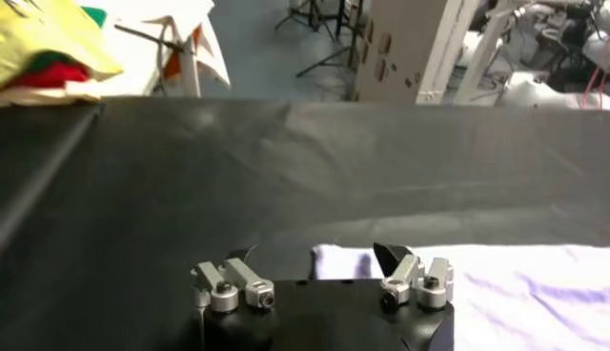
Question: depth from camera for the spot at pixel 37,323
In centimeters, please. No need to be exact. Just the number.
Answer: 18

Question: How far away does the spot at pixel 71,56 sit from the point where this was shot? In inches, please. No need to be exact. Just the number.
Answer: 13

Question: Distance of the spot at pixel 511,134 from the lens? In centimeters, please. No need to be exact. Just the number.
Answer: 38

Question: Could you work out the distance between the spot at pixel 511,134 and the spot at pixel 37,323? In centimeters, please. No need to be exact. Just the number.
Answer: 48

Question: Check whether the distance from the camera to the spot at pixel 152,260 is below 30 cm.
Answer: Yes

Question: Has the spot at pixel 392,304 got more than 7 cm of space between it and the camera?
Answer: Yes

